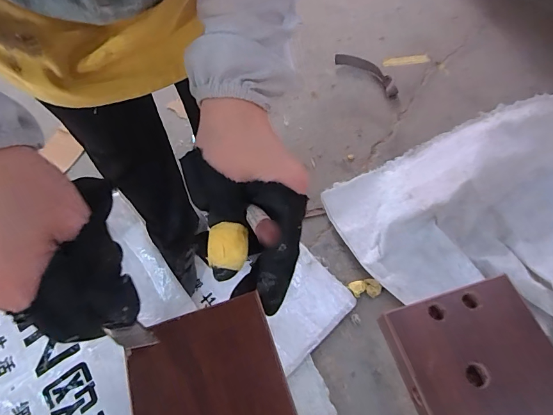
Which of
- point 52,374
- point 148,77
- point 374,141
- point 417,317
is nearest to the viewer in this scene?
point 417,317

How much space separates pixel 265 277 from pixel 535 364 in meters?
0.157

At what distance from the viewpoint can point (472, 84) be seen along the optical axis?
119.7cm

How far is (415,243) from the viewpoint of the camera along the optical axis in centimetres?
87.8

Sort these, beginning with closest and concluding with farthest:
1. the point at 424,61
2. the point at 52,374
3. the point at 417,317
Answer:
the point at 417,317 → the point at 52,374 → the point at 424,61

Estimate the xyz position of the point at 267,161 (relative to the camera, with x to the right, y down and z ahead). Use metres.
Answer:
(-0.006, -0.029, 0.231)

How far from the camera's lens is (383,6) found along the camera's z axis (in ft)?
4.607

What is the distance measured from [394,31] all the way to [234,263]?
1.361 m

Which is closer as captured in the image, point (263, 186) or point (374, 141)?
point (263, 186)

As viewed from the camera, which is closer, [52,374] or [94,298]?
[94,298]

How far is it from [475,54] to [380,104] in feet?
1.406

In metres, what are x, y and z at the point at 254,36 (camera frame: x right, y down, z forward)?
(-0.014, -0.111, 0.237)

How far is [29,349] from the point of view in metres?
0.745

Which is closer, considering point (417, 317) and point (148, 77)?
point (417, 317)

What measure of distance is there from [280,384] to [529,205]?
3.299ft

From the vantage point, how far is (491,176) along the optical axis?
0.870 m

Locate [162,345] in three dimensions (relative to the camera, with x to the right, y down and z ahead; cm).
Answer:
(-6.5, 7.9, 20.9)

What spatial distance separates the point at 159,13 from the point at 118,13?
48mm

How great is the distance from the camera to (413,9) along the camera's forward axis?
138.9 cm

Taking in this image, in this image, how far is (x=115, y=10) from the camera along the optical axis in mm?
366

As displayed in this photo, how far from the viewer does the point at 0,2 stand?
1.174ft

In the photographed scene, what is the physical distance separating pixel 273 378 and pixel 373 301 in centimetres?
71.1

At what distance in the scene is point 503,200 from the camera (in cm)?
100.7
